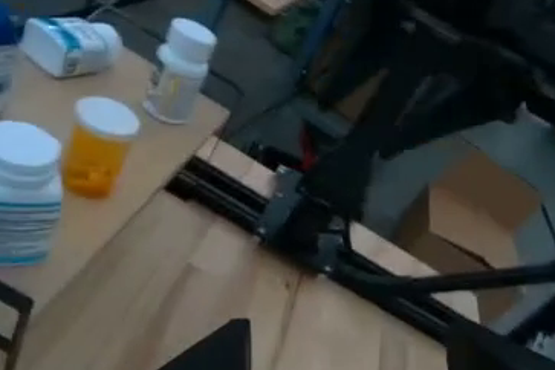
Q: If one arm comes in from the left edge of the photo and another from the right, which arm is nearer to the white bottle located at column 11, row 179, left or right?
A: left
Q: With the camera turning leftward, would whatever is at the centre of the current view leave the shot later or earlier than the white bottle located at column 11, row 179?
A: earlier
